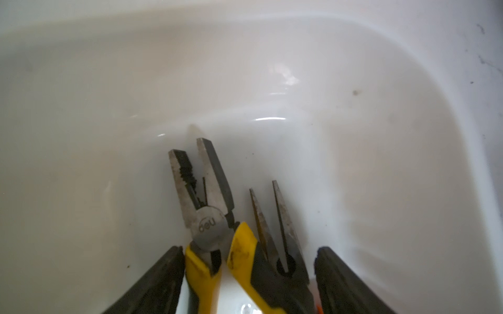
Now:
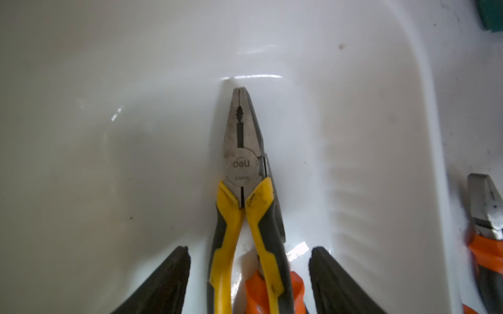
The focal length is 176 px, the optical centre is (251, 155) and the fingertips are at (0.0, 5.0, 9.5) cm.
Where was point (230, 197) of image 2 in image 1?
[199, 266]
